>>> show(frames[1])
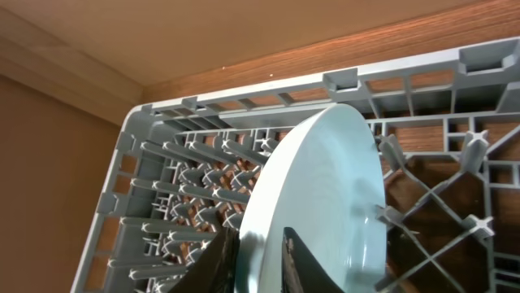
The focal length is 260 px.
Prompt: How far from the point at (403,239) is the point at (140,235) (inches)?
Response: About 13.9 in.

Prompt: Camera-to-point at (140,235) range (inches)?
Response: 15.6 in or so.

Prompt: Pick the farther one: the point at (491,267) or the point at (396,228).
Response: Looks like the point at (396,228).

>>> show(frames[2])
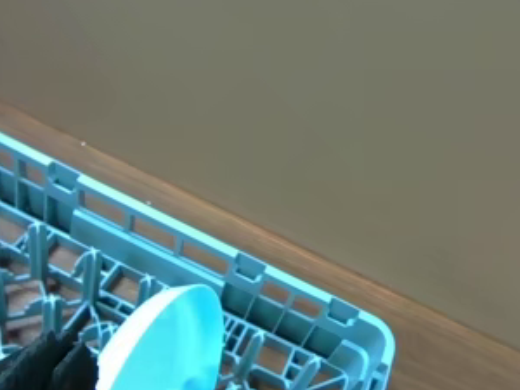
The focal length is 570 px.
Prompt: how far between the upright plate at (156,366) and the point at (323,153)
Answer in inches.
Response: Somewhere around 10.0 in.

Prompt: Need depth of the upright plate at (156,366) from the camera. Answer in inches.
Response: Looks like 17.0 in.

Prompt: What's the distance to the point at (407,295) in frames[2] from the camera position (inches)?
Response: Around 25.9 in.

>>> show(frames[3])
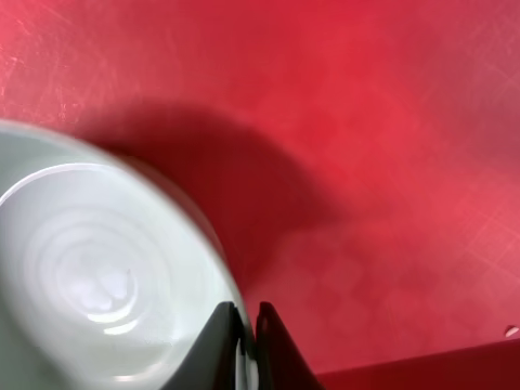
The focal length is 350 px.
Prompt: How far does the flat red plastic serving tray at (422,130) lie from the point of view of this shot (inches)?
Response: Its depth is about 4.5 in.

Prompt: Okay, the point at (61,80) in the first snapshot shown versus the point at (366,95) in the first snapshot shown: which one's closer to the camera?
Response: The point at (366,95) in the first snapshot shown is closer to the camera.

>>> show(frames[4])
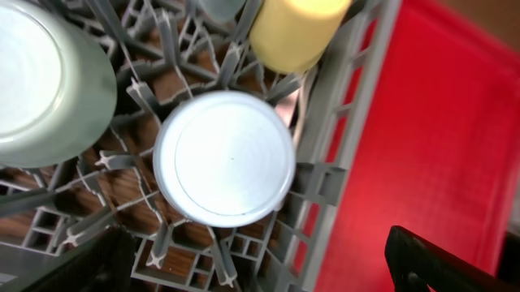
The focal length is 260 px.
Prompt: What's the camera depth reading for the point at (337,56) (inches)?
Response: Somewhere near 10.7 in.

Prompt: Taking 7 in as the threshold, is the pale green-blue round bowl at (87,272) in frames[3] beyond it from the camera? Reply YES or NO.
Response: NO

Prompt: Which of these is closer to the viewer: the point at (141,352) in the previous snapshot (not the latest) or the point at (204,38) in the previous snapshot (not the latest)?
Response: The point at (204,38) in the previous snapshot (not the latest) is closest.

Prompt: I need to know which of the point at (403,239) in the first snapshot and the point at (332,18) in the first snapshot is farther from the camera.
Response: The point at (332,18) in the first snapshot is the farther one.

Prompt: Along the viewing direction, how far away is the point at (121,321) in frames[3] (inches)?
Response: Roughly 5.1 in from the viewpoint.

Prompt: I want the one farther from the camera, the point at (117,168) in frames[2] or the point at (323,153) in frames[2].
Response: I think the point at (117,168) in frames[2].

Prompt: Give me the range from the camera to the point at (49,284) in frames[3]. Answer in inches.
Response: It's about 5.0 in away.

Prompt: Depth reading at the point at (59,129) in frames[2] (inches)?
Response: Approximately 27.8 in.

